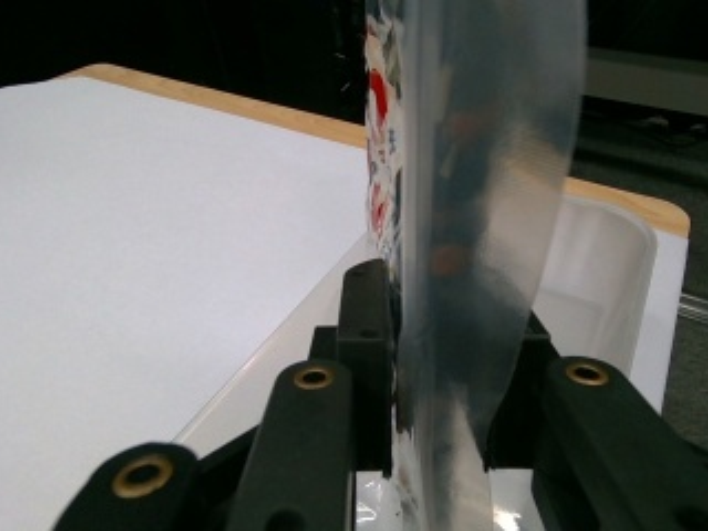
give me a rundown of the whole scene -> A black two-jaw gripper has an upright package between its fingers, with a translucent plastic face on one side and a red, white and blue printed side on the other. Below it is a clear or whitish plastic bin on a white surface with a wood-coloured edge. The background is mostly dark.
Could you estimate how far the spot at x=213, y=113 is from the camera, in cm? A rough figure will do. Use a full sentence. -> The picture puts the spot at x=213, y=113 at a depth of 53 cm.
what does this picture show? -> A close-up of a black robot gripper around a translucent plastic package with colourful printing, above a pale plastic bin on a white tabletop.
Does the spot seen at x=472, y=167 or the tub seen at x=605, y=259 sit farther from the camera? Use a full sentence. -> Between the spot seen at x=472, y=167 and the tub seen at x=605, y=259, the one lying at greater depth is the tub.
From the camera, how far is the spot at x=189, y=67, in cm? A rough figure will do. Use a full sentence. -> The scene depth at the spot at x=189, y=67 is 154 cm.
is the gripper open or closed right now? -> It's partly open, with its jaws on either side of an upright package.
